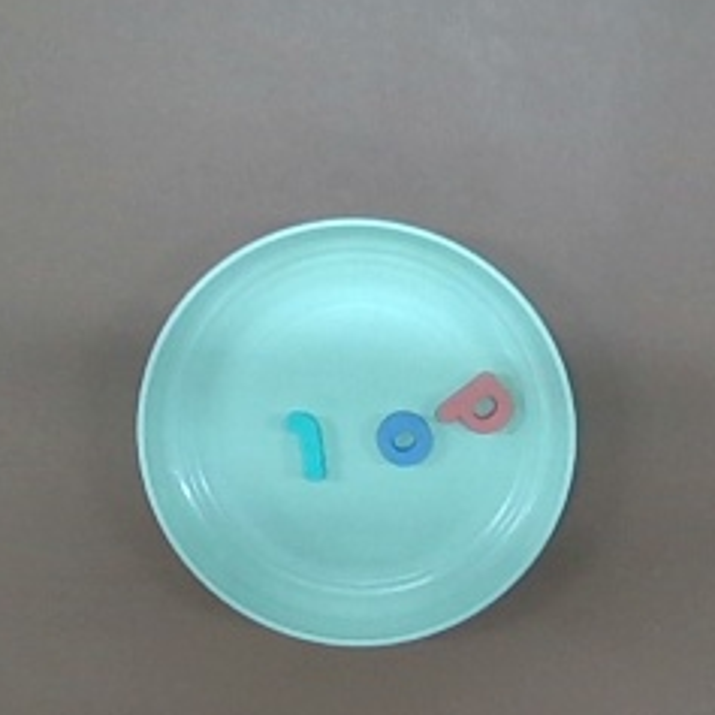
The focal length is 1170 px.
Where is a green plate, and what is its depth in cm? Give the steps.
Position in the image: (354, 411)
Edge pixels: (140, 432), (574, 432)
Span in the image = 574 − 140 = 434 px
Physical span ≈ 19.7 cm
Depth = focal length × physical span ÷ span in the image = 1170 × 19.7 ÷ 434 = 53.1 cm
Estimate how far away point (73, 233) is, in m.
0.540
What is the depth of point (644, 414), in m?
0.550
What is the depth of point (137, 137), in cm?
53.2
